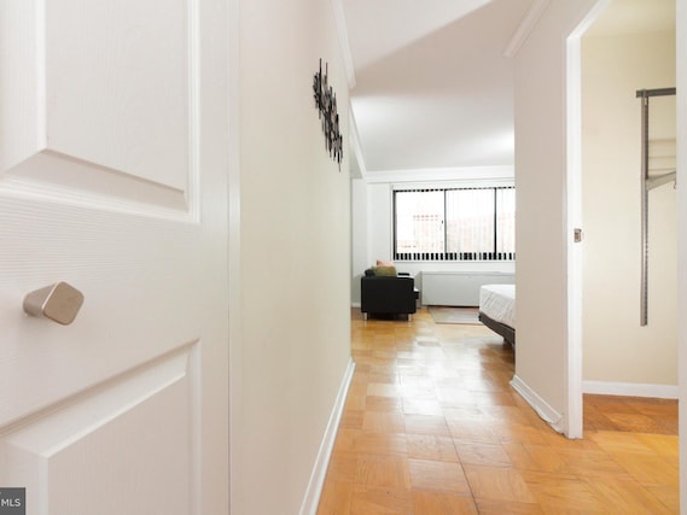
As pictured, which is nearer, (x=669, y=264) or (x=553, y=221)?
(x=553, y=221)

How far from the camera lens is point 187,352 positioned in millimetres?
515

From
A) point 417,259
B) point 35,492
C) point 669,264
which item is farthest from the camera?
point 417,259

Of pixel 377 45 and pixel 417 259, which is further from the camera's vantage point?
pixel 417 259

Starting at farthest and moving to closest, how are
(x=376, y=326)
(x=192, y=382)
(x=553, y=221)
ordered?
1. (x=376, y=326)
2. (x=553, y=221)
3. (x=192, y=382)

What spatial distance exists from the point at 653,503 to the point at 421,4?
109 inches

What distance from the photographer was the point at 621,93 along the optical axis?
2.57m

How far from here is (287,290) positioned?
108 cm

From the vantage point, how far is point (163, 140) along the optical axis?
0.45 meters

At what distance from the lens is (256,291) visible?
810 millimetres

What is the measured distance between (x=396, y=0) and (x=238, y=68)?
6.63ft

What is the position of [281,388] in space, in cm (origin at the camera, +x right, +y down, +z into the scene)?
(-17, 37, 100)

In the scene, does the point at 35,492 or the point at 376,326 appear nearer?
the point at 35,492

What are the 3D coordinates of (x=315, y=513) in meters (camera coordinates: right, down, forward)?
(-0.11, 0.96, 1.34)

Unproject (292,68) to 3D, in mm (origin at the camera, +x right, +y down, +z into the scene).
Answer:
(-166, -613, 1149)

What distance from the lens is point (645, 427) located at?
6.81ft

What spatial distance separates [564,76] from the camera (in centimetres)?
193

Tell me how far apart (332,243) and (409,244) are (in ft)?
17.9

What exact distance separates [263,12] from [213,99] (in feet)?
1.51

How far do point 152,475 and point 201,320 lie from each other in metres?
0.21

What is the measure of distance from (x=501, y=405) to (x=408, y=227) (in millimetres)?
5230

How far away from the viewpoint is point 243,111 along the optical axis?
0.74m

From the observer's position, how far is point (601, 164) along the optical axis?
258 cm
